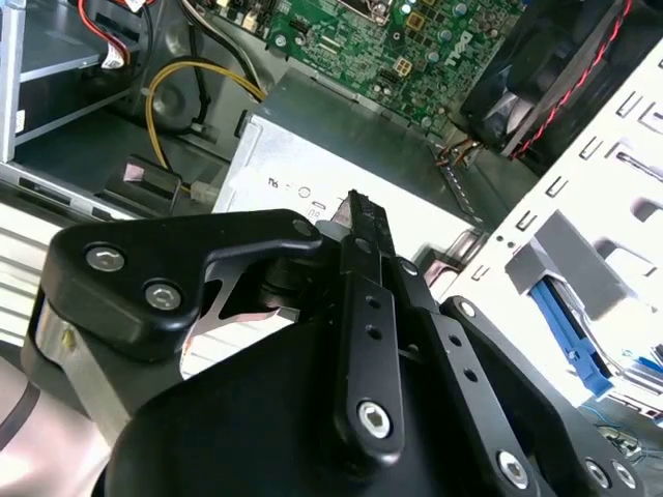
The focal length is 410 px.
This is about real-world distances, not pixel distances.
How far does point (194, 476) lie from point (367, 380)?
0.030 m

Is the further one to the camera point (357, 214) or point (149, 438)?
point (357, 214)

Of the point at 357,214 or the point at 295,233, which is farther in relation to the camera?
the point at 357,214

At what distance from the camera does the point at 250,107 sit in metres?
0.344

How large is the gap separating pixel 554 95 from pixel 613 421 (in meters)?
2.109

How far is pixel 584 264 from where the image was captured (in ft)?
1.023

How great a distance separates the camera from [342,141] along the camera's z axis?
0.234 metres

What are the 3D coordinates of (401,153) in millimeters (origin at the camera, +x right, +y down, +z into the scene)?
(47, -62, 273)

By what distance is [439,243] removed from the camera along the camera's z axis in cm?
23.3

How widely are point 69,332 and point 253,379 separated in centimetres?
3.4

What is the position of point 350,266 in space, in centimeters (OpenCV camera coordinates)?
(0.5, 0.5, 10.6)

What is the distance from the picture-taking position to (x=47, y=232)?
0.735ft

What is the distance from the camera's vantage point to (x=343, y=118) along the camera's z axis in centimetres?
27.8

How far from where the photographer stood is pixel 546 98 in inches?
7.39

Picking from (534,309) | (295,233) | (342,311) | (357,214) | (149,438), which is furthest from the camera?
(534,309)

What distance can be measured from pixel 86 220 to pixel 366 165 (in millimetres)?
156

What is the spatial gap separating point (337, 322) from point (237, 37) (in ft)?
0.970

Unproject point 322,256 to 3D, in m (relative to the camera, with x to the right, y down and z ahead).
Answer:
(-0.002, 0.003, 0.114)

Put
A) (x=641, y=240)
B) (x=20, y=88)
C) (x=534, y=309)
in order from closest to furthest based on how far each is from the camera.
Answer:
(x=20, y=88), (x=641, y=240), (x=534, y=309)

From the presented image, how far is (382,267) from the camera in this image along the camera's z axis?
122 mm

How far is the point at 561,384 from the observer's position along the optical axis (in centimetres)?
52.1

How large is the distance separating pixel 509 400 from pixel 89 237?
9.6cm

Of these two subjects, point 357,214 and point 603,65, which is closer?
point 357,214
